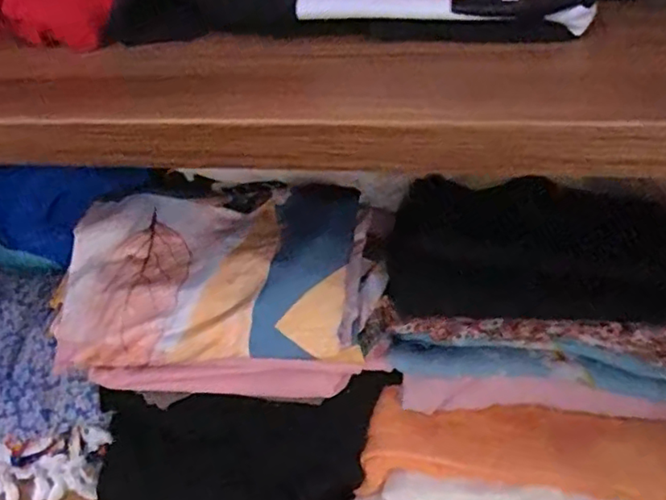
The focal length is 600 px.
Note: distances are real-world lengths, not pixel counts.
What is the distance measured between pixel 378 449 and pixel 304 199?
19.4 centimetres

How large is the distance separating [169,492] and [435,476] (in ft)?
0.80

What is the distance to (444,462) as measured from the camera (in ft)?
1.39

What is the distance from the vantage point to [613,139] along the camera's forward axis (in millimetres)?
174

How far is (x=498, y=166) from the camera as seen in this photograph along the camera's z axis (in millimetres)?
184

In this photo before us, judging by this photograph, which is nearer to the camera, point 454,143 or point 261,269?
point 454,143

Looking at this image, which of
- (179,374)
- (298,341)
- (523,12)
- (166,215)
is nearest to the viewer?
(523,12)

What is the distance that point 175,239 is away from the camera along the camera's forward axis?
0.47m

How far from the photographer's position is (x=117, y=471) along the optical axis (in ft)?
1.73

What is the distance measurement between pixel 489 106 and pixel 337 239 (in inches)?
9.96

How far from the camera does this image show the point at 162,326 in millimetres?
420

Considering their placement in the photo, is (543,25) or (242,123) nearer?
(242,123)

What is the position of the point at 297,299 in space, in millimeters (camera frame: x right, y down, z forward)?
(-24, 33, 401)

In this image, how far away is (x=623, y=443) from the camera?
42.3 cm

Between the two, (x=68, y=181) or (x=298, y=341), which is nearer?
(x=298, y=341)

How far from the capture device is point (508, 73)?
0.645ft

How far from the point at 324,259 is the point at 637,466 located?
0.824 ft

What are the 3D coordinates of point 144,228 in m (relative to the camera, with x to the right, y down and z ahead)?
(-0.152, -0.017, 0.480)

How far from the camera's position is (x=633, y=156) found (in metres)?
0.18

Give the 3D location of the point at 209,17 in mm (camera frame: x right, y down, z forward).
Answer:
(-47, -88, 226)

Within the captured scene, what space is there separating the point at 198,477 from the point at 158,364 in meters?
0.15

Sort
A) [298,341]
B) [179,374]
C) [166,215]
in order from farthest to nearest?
[166,215] → [179,374] → [298,341]

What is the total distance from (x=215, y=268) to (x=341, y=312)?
0.331 feet
